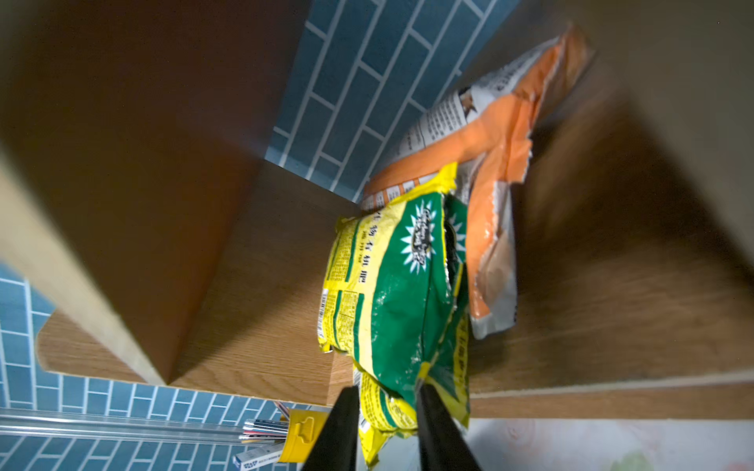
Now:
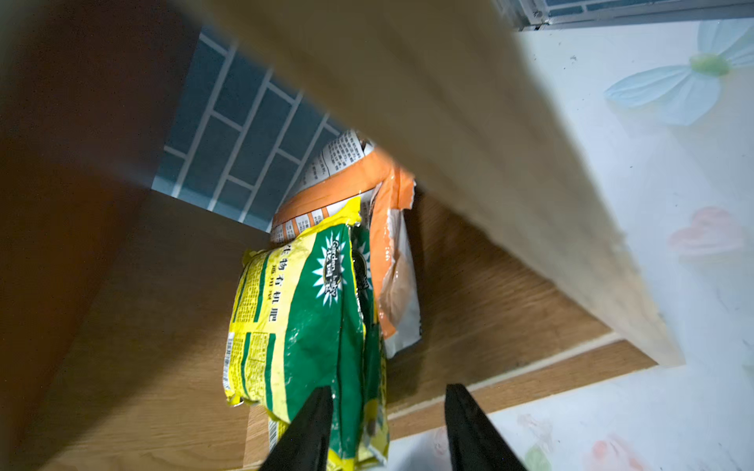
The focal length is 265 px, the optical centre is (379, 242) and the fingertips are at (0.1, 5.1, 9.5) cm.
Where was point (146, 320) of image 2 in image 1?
[259, 269]
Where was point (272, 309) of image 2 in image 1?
[362, 271]
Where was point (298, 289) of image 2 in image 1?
[386, 255]
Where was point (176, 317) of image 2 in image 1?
[280, 270]
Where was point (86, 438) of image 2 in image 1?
[220, 353]
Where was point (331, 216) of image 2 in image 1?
[423, 184]
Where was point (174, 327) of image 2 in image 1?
[279, 279]
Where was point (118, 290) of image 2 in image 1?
[240, 242]
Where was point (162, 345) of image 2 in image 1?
[270, 292]
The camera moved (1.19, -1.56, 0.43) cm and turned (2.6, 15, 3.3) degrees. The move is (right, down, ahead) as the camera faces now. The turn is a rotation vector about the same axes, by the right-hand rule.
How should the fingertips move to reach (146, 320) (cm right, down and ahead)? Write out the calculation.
In image 1: (259, 269)
Lens distortion: small, but non-square pixels can throw off triangulation
Depth by eye ≈ 23.7 cm
Right of the camera ≈ -21.0 cm
Down from the camera ≈ 6.4 cm
Offset = (right, down, depth) − fingertips = (-21.0, 6.4, 23.7) − (0.1, 5.1, 9.5) = (-21.1, 1.3, 14.2) cm
Would the fingertips close on that exact spot? no
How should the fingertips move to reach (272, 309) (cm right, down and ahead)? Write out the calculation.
In image 1: (362, 271)
Lens distortion: small, but non-square pixels can throw off triangulation
Depth by eye ≈ 15.0 cm
Right of the camera ≈ -6.1 cm
Down from the camera ≈ 3.5 cm
Offset = (right, down, depth) − fingertips = (-6.1, 3.5, 15.0) − (0.1, 5.1, 9.5) = (-6.2, -1.6, 5.5) cm
Would the fingertips close on that exact spot? no
